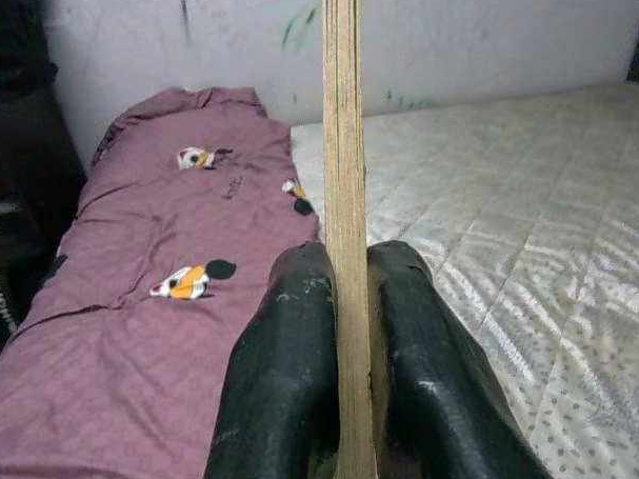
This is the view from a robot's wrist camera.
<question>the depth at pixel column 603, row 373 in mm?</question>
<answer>501</answer>
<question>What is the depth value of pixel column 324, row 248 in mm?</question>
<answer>93</answer>
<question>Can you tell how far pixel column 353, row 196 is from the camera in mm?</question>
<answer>93</answer>
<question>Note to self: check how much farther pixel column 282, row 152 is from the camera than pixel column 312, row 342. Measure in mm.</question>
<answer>1004</answer>
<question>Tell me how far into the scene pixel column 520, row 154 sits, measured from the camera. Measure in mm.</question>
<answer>1038</answer>
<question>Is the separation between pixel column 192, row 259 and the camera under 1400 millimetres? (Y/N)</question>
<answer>Y</answer>
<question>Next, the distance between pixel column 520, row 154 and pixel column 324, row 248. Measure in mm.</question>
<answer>1085</answer>
